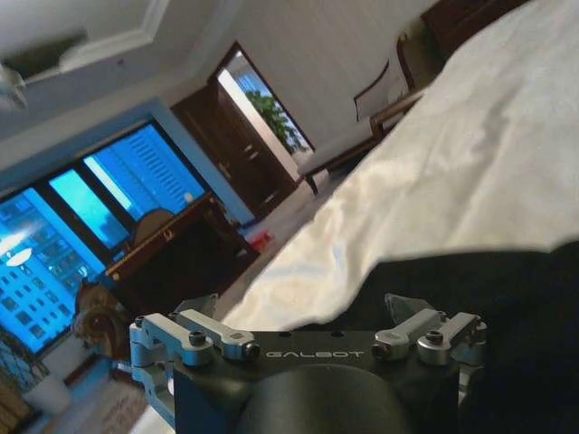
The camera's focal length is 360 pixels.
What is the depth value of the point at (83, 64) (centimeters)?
335
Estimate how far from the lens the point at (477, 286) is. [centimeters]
25
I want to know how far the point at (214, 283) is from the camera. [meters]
3.32
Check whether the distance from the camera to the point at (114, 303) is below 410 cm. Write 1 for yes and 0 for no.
1
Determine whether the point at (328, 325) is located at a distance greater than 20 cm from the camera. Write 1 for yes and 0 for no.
1
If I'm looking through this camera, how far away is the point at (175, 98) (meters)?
4.82
